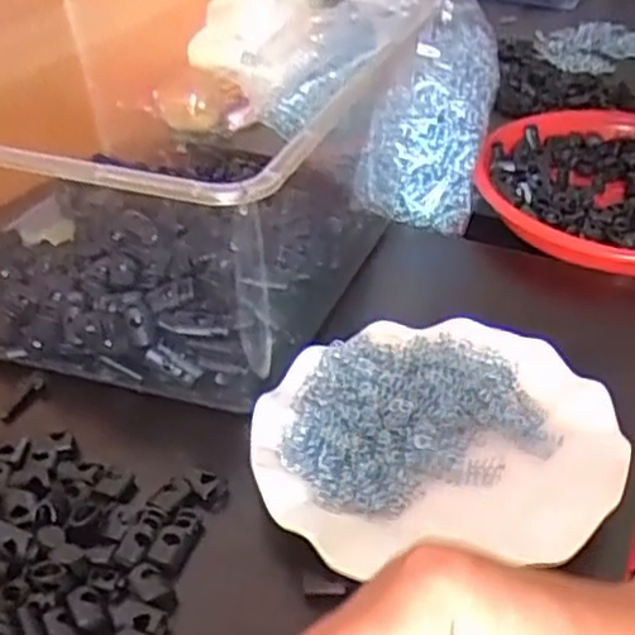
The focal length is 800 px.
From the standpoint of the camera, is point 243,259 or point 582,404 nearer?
point 582,404

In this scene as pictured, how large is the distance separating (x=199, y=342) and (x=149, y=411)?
0.084 m

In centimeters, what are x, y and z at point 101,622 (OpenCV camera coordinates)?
(-9.0, 12.8, 33.9)

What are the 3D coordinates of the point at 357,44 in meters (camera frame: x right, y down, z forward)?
(0.033, -0.194, 0.625)

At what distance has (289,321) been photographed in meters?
0.463

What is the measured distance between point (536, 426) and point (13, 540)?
10.11 inches

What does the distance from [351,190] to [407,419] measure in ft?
0.943

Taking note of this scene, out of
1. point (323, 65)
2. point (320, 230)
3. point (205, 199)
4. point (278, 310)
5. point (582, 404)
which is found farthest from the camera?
point (323, 65)

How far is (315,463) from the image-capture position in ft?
1.267

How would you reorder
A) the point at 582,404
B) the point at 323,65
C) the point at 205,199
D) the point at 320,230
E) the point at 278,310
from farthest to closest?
the point at 323,65, the point at 320,230, the point at 278,310, the point at 582,404, the point at 205,199

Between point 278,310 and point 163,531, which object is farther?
point 278,310

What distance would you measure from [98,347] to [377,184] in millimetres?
276

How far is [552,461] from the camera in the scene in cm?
40.1

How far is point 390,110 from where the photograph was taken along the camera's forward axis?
61.8 cm

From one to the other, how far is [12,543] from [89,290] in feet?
0.485

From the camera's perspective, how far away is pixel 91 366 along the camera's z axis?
1.547 feet

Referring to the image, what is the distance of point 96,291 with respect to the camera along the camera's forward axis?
18.02 inches

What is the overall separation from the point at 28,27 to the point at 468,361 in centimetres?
42.0

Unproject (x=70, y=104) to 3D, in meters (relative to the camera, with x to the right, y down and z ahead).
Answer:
(-0.185, -0.158, 0.690)

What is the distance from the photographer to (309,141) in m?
0.388

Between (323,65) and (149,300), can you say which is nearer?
(149,300)

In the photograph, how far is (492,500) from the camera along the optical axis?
0.385m

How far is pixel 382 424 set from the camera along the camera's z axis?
40.4 cm
